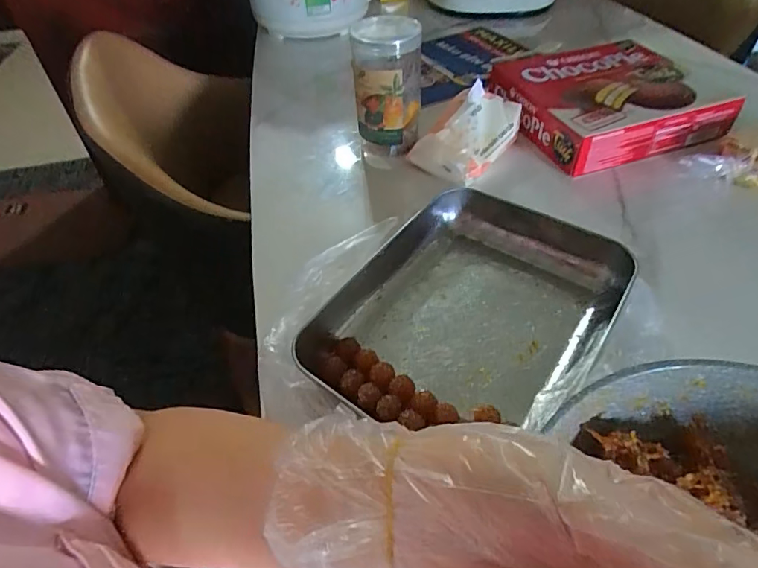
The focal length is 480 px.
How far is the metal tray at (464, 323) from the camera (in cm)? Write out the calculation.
Edges: (339, 288), (584, 380)
Physical size ≈ 22.5 cm
Size in pixels = √((584 - 339)² + (380 - 288)²) = 262 px
Depth = focal length × physical size / size in pixels = 480 × 22.5 / 262 = 41.2 cm
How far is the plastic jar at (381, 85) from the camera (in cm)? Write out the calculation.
Edges: (385, 14), (385, 157)
Physical size ≈ 17.8 cm
Size in pixels = 157 - 14 = 143 px
Depth = focal length × physical size / size in pixels = 480 × 17.8 / 143 = 59.7 cm
